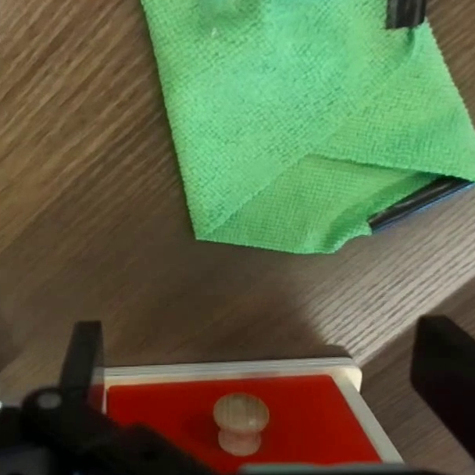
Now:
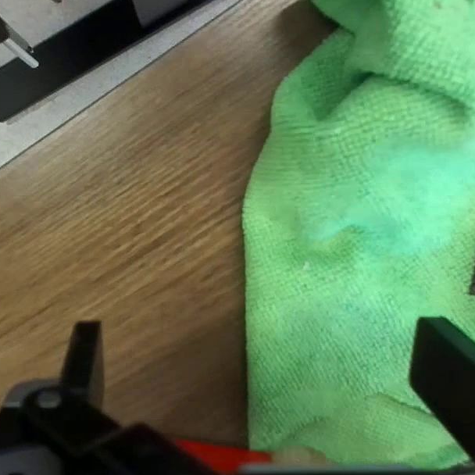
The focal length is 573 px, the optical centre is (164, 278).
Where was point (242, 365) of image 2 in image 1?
[173, 156]
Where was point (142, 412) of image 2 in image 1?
[86, 226]
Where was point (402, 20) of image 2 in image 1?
out of view
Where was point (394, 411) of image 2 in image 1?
[327, 169]
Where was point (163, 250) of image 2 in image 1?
[64, 49]
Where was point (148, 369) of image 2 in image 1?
[81, 182]
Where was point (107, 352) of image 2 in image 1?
[35, 173]
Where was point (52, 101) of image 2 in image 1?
out of view
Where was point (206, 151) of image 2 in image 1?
out of view
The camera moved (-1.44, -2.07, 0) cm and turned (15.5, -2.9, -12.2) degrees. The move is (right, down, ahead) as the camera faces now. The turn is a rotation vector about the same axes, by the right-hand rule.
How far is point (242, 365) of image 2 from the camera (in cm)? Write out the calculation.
In image 1: (173, 156)
Lens distortion: small
Corrected for the turn = (173, 156) rotated by (-15.5, 2.9, 12.2) degrees = (210, 319)
Parallax in y = 319 - 365 = -46 px
Pixels from centre = 319 - 278 = 41 px
Depth = (focal length * move down - pixels from centre * move ahead) / parallax = (573 * (-2.07) - 41 * 0) / (-46) = (-1186.11 - 0) / (-46) = -1186.11 / (-46) = 25.8 cm
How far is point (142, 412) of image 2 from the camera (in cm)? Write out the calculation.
In image 1: (86, 226)
Lens distortion: small
Corrected for the turn = (86, 226) rotated by (-15.5, 2.9, 12.2) degrees = (111, 369)
Parallax in y = 369 - 412 = -43 px
Pixels from centre = 369 - 278 = 91 px
Depth = (focal length * move down - pixels from centre * move ahead) / parallax = (573 * (-2.07) - 91 * 0) / (-43) = (-1186.11 - 0) / (-43) = -1186.11 / (-43) = 27.6 cm
